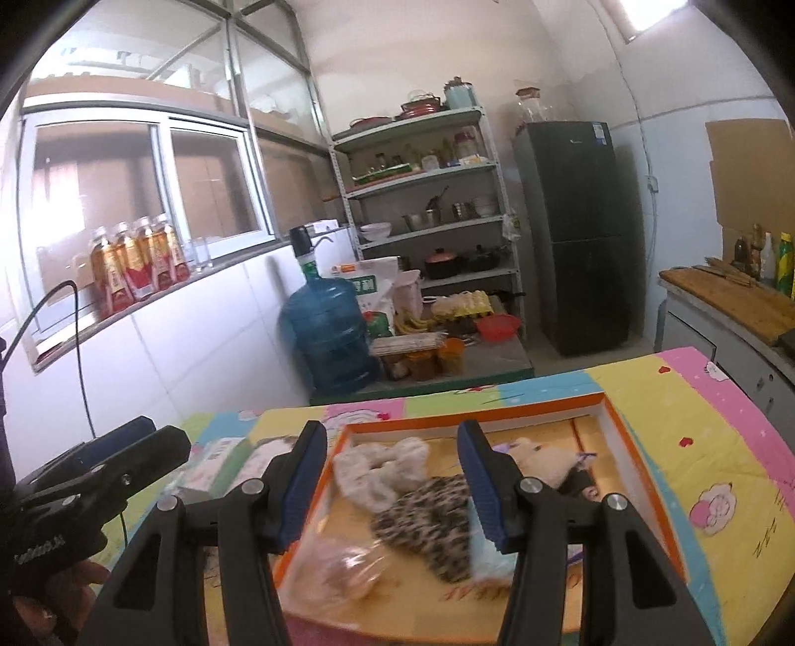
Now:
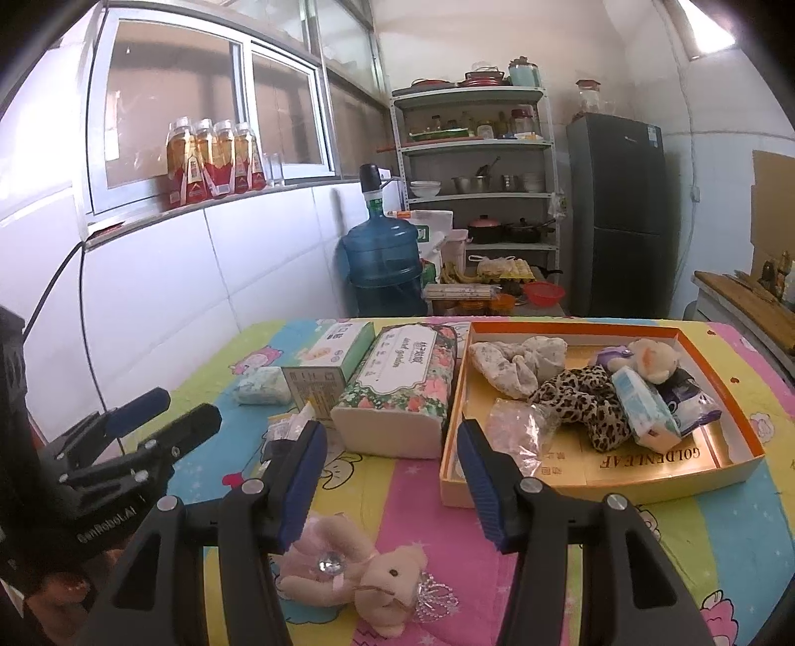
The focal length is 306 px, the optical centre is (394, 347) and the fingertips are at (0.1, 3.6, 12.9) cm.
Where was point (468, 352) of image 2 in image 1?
[330, 464]
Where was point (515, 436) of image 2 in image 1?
[324, 574]
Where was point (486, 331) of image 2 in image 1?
[365, 431]
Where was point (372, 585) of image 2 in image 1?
out of view
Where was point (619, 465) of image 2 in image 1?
[466, 597]
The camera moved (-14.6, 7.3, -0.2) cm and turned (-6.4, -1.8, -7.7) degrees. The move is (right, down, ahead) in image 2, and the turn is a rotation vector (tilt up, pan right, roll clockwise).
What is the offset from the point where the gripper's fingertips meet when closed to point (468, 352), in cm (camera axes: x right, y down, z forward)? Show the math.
In image 1: (330, 464)
Lens distortion: small
Corrected for the turn = (330, 464) rotated by (6.4, 1.8, 7.7) degrees = (330, 417)
Disparity in x = 330 - 468 = -138 px
Pixels from centre = 330 - 394 = -64 px
Depth = (focal length × move right - pixels from centre × move ahead) / disparity = (306 × (-14.6) - (-64) × (-0.2)) / (-138) = (-4467.6 - 12.8) / (-138) = -4480.4 / (-138) = 32.5 cm
Right of the camera ≈ 8.1 cm
Down from the camera ≈ 0.5 cm
From the fingertips = (right, down, depth) - fingertips = (8.1, 0.5, 32.5) - (0.1, 3.6, 12.9) = (8.0, -3.1, 19.6) cm
Would the fingertips close on that exact spot? no
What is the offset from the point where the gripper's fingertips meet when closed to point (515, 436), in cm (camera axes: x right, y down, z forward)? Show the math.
In image 1: (324, 574)
Lens distortion: too large to triangulate
Depth ≈ 19.2 cm
Right of the camera ≈ 8.3 cm
Down from the camera ≈ 6.1 cm
From the fingertips = (right, down, depth) - fingertips = (8.3, 6.1, 19.2) - (0.1, 3.6, 12.9) = (8.2, 2.5, 6.3) cm
Would the fingertips close on that exact spot? no
